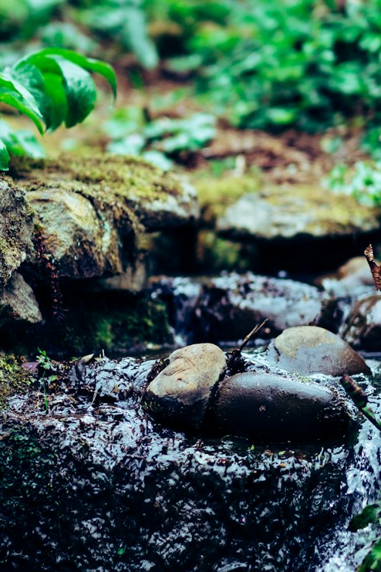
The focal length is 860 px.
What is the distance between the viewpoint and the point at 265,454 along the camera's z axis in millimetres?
2455

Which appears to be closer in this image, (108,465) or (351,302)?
(108,465)

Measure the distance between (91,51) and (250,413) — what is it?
11.8 ft

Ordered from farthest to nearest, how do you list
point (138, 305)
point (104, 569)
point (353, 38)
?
point (353, 38) → point (138, 305) → point (104, 569)

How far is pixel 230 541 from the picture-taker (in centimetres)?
241

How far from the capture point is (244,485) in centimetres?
240

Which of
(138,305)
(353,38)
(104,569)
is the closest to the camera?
(104,569)

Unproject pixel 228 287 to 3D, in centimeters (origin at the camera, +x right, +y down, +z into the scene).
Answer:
(15, 1, 352)

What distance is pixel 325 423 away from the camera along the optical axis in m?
2.53

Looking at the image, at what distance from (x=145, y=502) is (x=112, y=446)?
0.59 ft

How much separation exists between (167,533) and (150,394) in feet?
1.31

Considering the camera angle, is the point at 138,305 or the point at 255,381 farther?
the point at 138,305

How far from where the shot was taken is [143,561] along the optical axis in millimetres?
2401

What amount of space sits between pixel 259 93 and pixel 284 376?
2.67 metres

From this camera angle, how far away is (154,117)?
493 centimetres

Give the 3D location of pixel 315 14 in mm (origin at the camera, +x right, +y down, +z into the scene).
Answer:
(727, -1586, 5000)

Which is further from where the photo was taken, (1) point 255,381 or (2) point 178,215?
(2) point 178,215

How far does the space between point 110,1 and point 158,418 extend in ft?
12.4

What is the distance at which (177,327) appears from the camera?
349 centimetres

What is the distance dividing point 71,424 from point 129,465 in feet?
0.71

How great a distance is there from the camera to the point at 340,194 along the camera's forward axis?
156 inches

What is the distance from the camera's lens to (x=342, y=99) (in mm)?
4712

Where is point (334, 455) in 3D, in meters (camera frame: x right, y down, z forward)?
(0.41, 0.49, 2.51)
